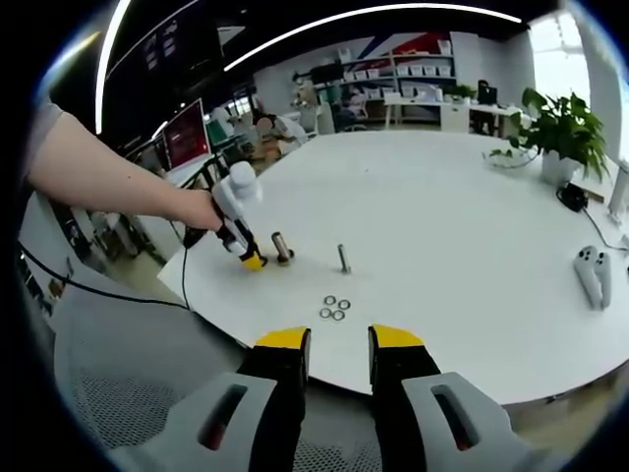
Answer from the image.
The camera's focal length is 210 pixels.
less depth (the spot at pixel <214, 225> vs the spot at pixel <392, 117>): The spot at pixel <214, 225>
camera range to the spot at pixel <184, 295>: 38.3 centimeters
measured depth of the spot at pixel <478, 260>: 29.5 centimeters
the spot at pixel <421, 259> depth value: 33.2 centimeters
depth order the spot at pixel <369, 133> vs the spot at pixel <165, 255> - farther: The spot at pixel <165, 255>
